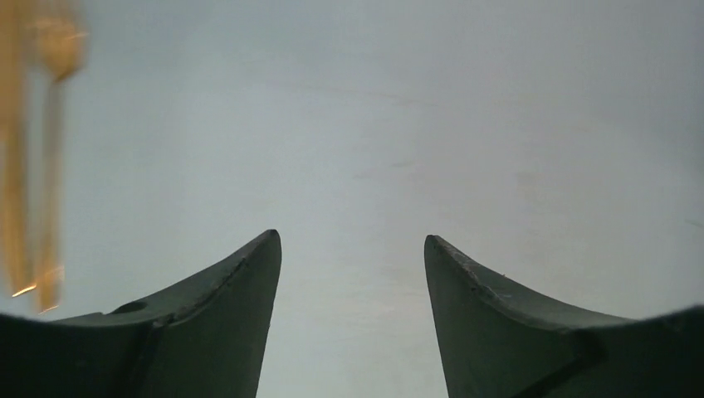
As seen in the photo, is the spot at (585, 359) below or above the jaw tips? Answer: below
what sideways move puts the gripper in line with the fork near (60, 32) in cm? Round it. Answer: left: 17 centimeters
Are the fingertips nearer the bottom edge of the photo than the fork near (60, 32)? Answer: yes
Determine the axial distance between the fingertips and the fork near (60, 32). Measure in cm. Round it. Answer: approximately 13 centimeters
